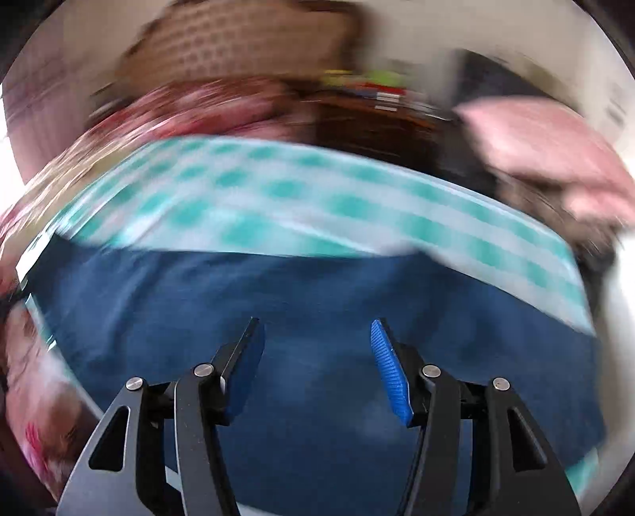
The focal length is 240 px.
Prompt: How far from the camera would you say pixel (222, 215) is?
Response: About 33.6cm.

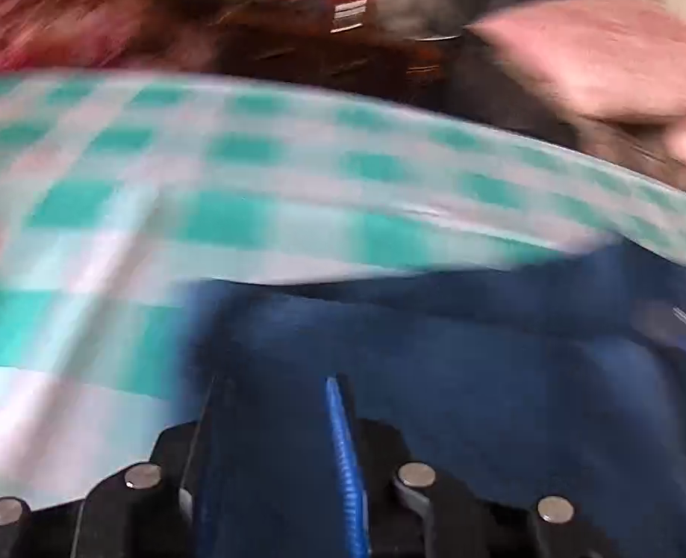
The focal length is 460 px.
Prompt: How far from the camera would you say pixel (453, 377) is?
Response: About 19.9cm.

